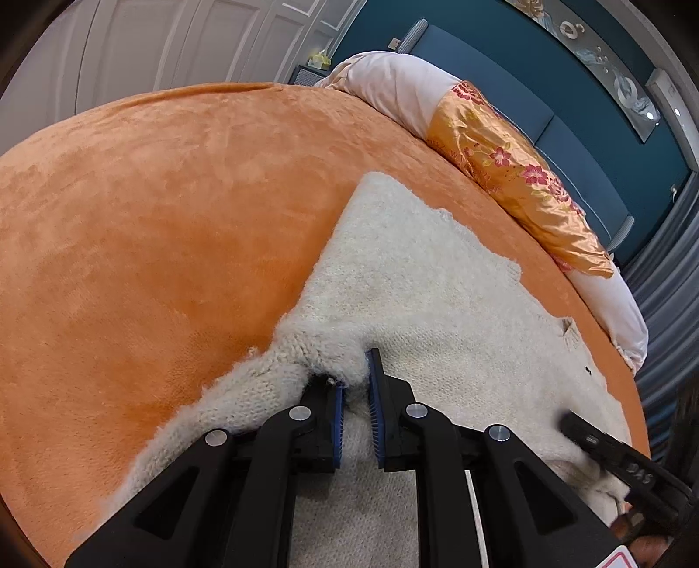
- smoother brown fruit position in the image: not in the image
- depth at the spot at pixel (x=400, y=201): 20.1 centimetres
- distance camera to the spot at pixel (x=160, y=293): 8.9 centimetres
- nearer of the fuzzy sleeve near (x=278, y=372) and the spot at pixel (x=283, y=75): the fuzzy sleeve near (x=278, y=372)
